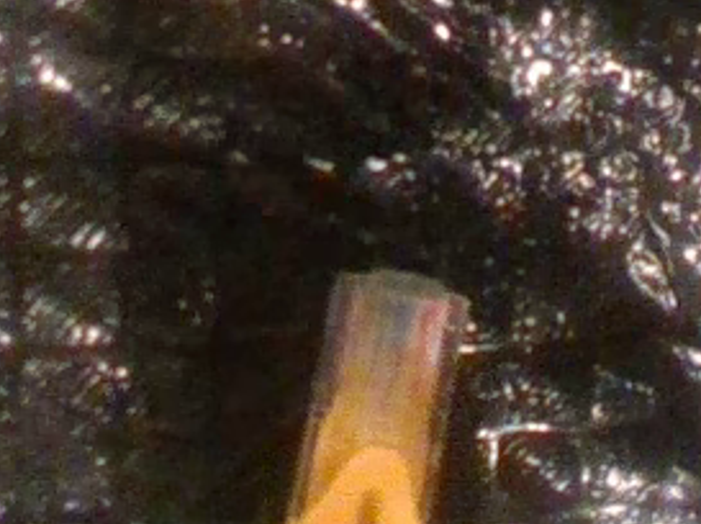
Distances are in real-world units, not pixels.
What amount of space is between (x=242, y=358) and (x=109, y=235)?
0.055ft

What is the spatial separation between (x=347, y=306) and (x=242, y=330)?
14 mm

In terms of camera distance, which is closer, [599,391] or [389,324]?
[389,324]

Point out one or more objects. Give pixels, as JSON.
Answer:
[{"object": "clear plug", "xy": [386, 360]}]

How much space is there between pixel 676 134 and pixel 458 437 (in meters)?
0.04

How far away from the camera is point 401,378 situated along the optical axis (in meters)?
0.13

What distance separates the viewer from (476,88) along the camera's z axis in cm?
13.7

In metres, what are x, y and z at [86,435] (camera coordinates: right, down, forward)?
(-0.024, 0.016, 0.141)

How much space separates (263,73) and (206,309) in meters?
0.02

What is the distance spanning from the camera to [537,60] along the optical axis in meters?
0.14

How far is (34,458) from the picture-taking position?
141 millimetres

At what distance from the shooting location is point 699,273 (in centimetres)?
14.9

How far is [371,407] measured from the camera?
0.13 metres

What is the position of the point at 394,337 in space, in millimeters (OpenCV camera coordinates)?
(4, 6, 129)

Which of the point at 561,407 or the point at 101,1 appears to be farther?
the point at 561,407

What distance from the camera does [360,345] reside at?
0.425 ft

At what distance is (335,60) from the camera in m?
0.13
